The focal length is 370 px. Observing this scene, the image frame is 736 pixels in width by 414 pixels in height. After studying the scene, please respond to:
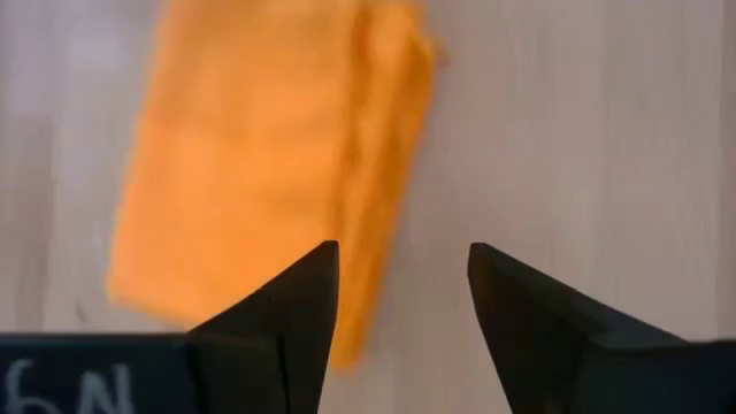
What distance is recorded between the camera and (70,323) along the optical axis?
23.6 cm

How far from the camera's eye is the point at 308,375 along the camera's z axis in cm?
8.7

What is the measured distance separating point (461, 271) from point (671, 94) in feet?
0.409

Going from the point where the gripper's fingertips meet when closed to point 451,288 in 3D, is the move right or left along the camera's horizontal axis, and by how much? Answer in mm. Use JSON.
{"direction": "right", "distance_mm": 31}

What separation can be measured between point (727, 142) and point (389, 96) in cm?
15.2

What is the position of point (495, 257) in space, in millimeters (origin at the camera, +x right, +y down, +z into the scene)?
(33, 13, 97)

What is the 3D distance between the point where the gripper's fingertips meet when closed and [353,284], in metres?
0.086

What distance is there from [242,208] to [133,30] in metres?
0.137

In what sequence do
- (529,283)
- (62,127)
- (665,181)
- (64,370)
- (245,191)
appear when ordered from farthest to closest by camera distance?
1. (62,127)
2. (245,191)
3. (665,181)
4. (529,283)
5. (64,370)

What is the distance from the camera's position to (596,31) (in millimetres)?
174

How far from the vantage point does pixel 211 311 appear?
0.207 m

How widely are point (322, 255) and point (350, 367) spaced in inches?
4.78

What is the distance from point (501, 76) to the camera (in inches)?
7.20

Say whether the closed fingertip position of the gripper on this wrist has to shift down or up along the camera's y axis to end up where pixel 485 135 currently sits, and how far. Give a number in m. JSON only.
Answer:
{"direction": "up", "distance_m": 0.055}

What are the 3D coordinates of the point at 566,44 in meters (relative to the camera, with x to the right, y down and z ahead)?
(0.095, -0.079, 0.177)

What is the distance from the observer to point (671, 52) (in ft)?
0.550

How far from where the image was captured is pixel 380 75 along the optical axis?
0.623ft

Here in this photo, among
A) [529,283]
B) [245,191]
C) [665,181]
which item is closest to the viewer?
[529,283]

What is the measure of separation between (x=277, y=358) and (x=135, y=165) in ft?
0.693

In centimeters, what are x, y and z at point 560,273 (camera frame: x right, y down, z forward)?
(9.2, 3.1, 17.5)

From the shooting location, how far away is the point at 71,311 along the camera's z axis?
0.236m

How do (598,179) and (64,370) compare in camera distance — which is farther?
(598,179)

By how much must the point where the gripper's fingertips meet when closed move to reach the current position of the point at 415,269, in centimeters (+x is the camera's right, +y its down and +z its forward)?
(1.4, 1.3, 8.1)

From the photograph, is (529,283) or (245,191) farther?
(245,191)

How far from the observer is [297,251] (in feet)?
0.651

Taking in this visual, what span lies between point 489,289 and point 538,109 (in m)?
0.124

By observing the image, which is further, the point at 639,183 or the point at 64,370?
the point at 639,183
